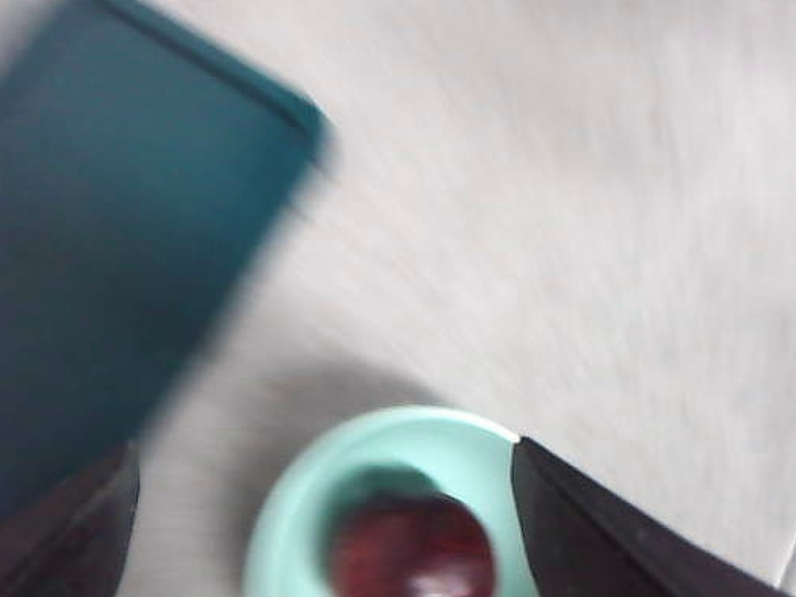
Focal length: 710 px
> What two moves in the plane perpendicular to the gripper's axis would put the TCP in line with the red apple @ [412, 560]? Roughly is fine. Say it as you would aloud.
right twenty-eight millimetres, then down one hundred one millimetres
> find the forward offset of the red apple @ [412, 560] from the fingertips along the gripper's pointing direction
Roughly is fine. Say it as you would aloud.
ninety-two millimetres
